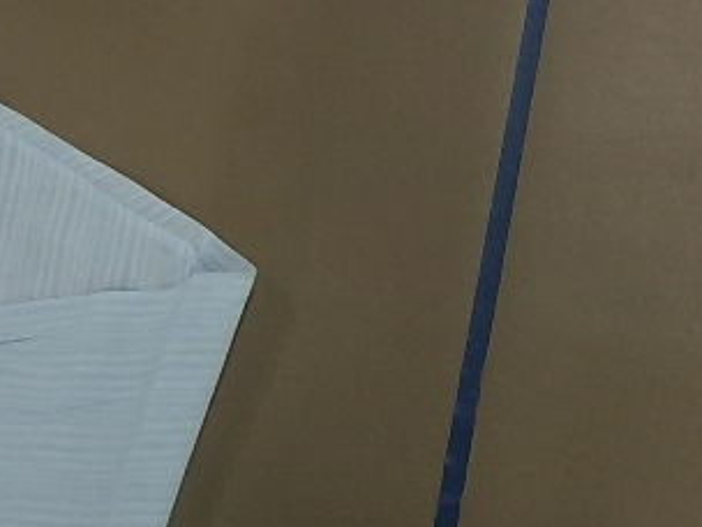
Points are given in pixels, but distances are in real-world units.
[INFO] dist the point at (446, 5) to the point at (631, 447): 226 mm
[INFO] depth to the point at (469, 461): 456 mm
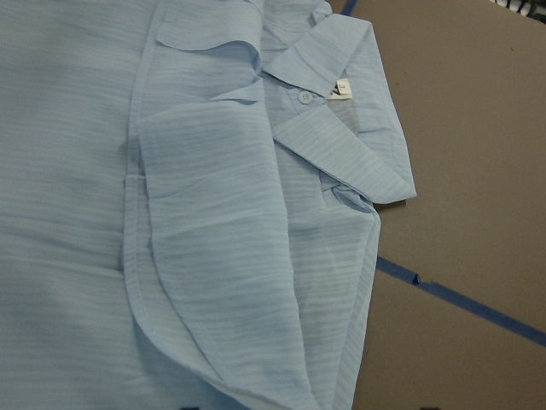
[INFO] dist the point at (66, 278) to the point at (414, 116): 306 mm
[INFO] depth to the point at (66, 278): 228 mm
